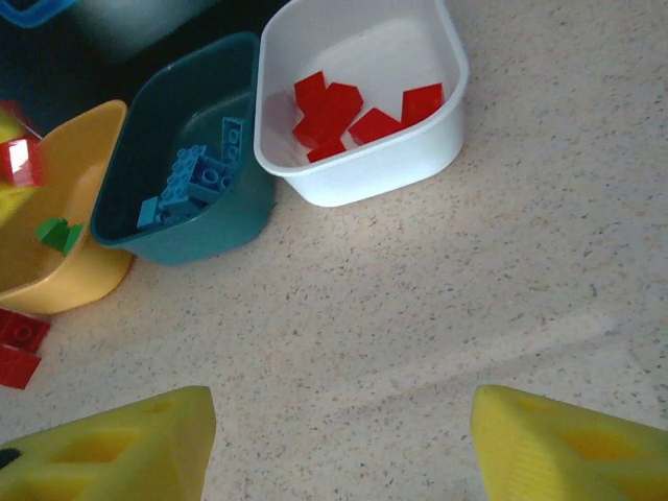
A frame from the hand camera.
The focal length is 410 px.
What depth does the camera see the teal bin at column 198, row 240 at?
Options: 82 mm | 165 mm | 334 mm

334 mm

Give me the range from the camera to the white bin at column 377, row 183.
Options: 123 mm | 480 mm | 194 mm | 305 mm

305 mm

Need the farther of pixel column 574, row 23 and the green brick at column 58, row 232 from the camera.
Options: pixel column 574, row 23 | the green brick at column 58, row 232

the green brick at column 58, row 232

Range to the orange-yellow bin at column 73, row 283?
Options: 365 mm | 1873 mm | 629 mm | 1086 mm

365 mm

